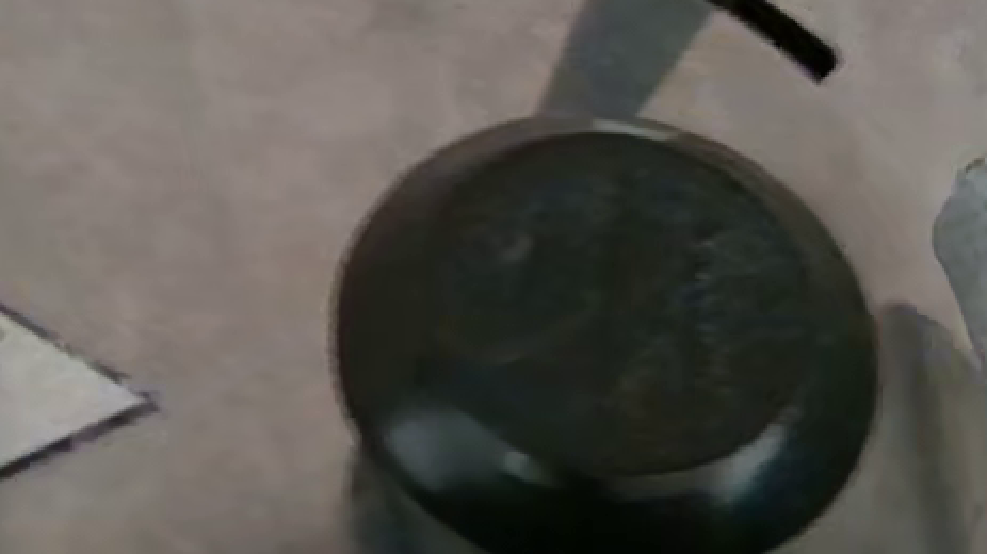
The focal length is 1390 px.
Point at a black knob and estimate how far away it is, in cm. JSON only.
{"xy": [608, 341], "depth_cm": 11.0}
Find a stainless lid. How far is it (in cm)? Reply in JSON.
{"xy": [216, 133], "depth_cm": 15.3}
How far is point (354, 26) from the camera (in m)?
0.161
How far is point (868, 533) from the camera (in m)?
0.125
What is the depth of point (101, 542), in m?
0.127
